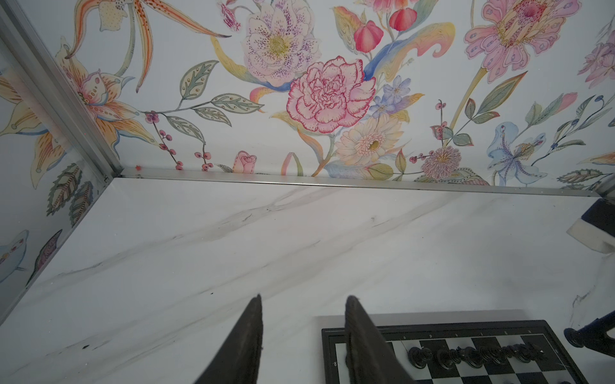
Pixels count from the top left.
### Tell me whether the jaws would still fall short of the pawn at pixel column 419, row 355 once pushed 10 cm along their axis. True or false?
false

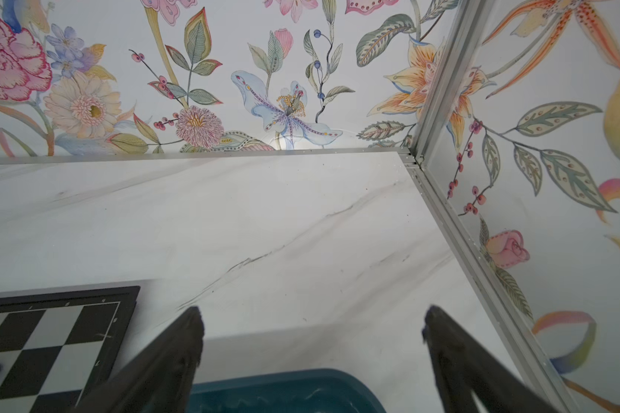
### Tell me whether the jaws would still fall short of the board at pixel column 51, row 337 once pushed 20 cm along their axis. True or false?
false

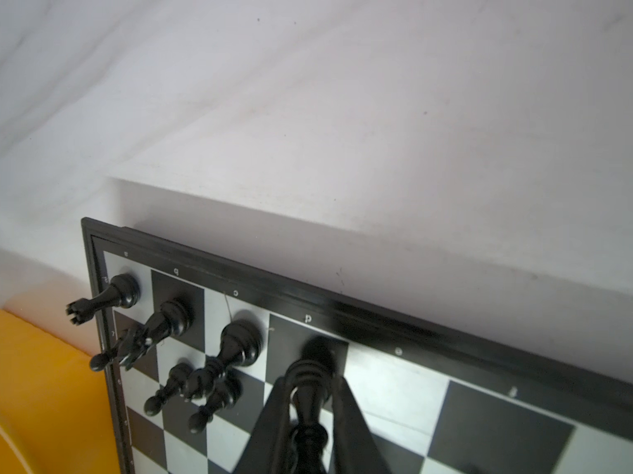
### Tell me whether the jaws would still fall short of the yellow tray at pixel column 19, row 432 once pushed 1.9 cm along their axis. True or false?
true

